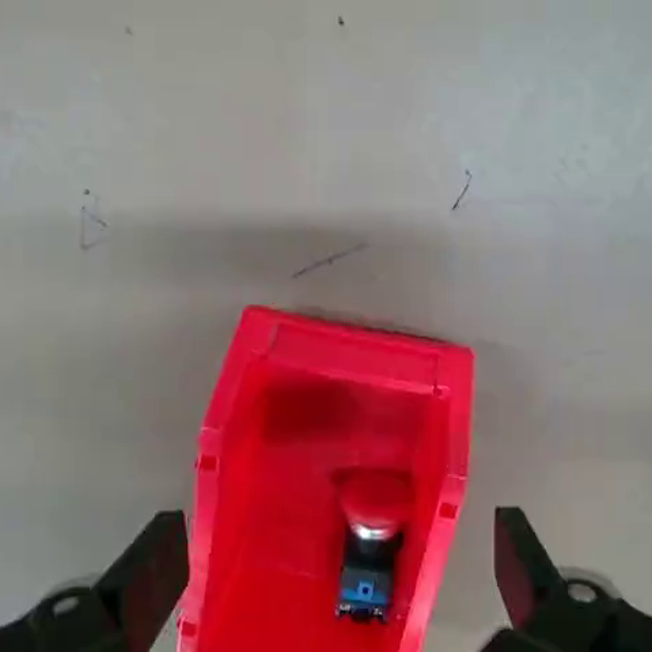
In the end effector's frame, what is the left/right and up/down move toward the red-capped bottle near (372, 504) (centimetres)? right 1 centimetre, down 5 centimetres
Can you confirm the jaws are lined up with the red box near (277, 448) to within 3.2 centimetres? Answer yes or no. no
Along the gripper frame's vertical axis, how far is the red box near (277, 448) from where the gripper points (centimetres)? down 3 centimetres
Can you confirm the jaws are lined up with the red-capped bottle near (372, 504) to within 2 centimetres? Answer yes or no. no
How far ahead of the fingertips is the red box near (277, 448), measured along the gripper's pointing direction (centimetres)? 13 centimetres
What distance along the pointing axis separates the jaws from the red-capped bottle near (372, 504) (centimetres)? 11 centimetres
